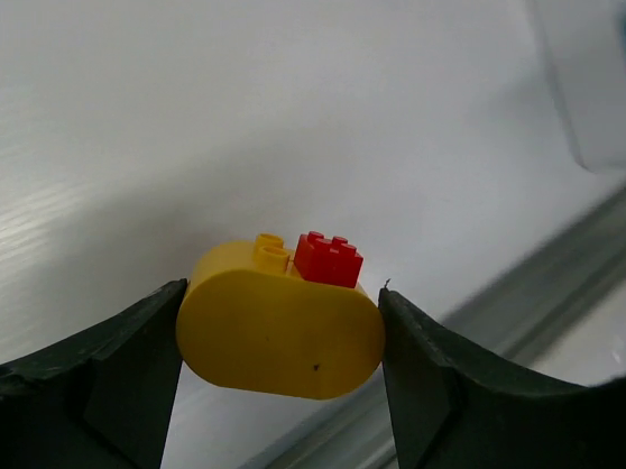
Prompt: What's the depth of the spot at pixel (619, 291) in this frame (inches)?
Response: 13.3 inches

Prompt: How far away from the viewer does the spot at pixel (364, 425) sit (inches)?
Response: 9.3 inches

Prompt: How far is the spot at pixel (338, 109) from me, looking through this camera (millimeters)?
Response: 218 millimeters

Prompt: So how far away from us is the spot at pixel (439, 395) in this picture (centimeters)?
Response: 8.3 centimeters

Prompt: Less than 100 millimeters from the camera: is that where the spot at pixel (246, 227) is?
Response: no

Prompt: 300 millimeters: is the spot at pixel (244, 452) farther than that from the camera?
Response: no

